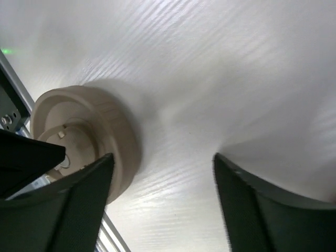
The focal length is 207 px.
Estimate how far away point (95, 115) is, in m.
0.165
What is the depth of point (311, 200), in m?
0.070
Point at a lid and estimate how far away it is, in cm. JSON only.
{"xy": [84, 131], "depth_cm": 17.4}
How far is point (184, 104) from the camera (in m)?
0.151
